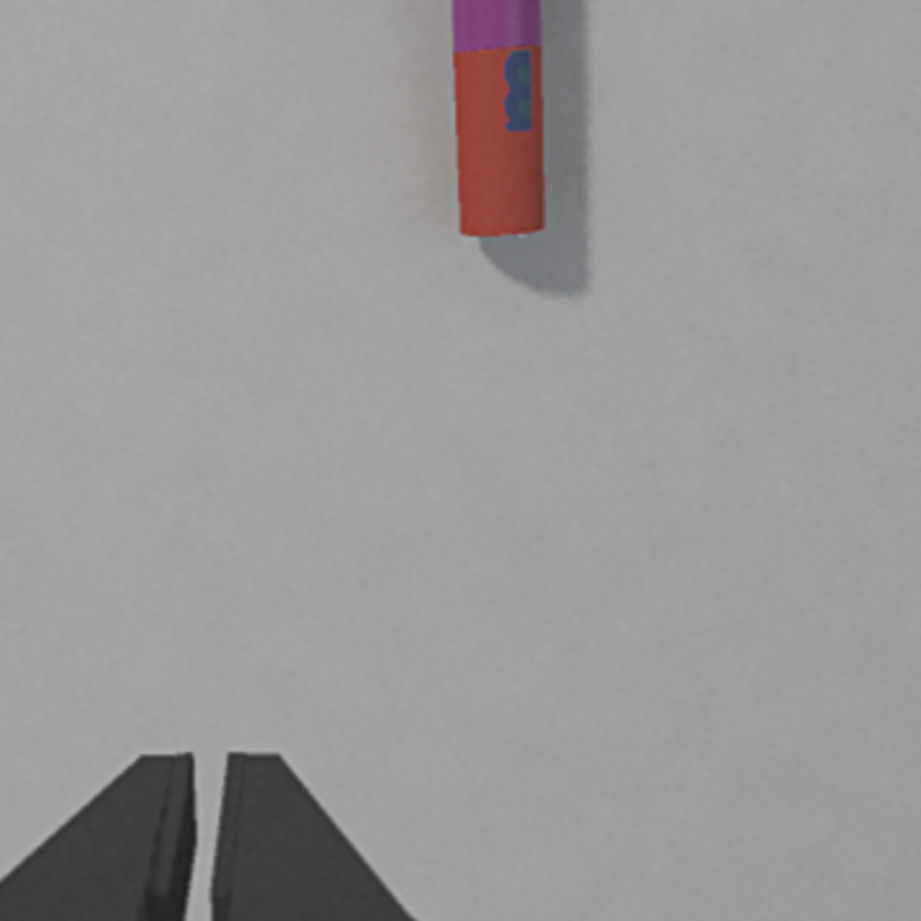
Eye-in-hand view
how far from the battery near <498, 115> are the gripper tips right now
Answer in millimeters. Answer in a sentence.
The battery near <498, 115> lies roughly 122 mm from the fingertips.

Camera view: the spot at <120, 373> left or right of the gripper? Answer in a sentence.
Relative to the gripper, the spot at <120, 373> is on the left.

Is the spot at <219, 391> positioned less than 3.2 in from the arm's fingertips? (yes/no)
no

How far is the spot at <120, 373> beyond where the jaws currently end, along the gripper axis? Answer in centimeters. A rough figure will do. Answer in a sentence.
The axial distance from the jaws to the spot at <120, 373> is 11 cm.

